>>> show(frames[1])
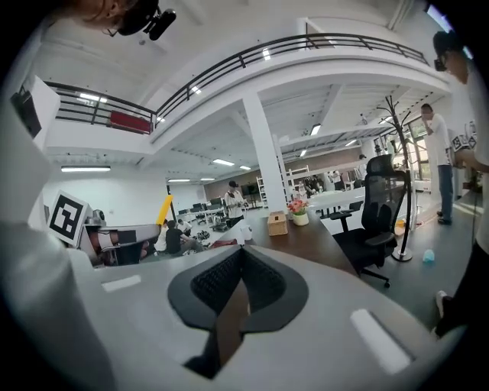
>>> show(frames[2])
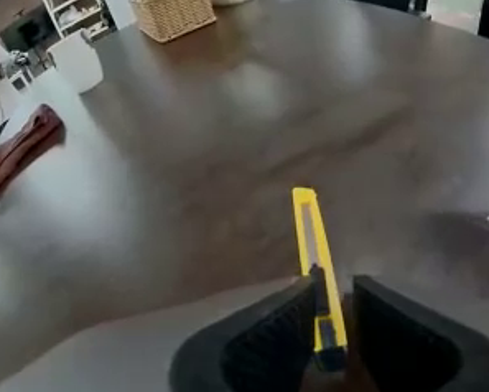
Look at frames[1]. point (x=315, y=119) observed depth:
242 centimeters
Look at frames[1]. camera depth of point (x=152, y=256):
208 centimeters
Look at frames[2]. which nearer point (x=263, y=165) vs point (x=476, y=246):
point (x=476, y=246)
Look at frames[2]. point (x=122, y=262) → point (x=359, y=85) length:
23 centimeters
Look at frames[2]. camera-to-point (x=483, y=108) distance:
13 centimeters
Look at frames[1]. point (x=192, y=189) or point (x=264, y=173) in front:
point (x=264, y=173)
